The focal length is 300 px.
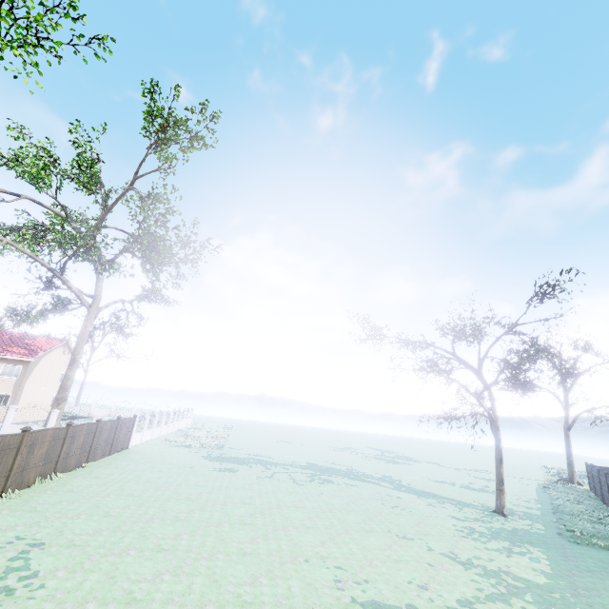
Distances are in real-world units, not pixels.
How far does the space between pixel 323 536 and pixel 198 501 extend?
19.7 feet

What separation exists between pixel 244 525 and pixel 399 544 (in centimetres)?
602

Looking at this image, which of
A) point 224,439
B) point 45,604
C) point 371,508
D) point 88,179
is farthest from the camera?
point 224,439

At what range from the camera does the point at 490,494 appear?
23734mm

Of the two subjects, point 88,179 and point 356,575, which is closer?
point 356,575

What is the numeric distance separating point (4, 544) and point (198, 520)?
568 centimetres

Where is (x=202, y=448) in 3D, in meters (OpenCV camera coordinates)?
(-9.85, 13.89, 29.33)

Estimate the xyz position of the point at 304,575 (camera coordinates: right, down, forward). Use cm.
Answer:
(-1, 783, 880)

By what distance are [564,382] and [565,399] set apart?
9.22 ft

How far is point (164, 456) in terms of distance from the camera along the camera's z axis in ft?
76.2

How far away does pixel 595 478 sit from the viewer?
26.4 m

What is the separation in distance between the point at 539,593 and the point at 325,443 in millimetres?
39863

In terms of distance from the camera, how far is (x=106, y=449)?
2055cm

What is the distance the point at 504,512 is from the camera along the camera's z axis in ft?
59.3

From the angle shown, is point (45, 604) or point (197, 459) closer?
point (45, 604)

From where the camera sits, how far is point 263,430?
5775cm

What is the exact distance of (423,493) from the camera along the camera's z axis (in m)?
21.3

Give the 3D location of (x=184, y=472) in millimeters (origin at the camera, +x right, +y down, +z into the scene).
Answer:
(-7480, 10437, 18922)

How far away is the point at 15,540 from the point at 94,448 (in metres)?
11.1

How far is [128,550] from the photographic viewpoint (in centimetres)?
907

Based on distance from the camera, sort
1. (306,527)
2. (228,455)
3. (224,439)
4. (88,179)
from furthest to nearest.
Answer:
1. (224,439)
2. (88,179)
3. (228,455)
4. (306,527)

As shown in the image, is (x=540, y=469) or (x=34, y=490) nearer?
(x=34, y=490)

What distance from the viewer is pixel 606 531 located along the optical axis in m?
16.6
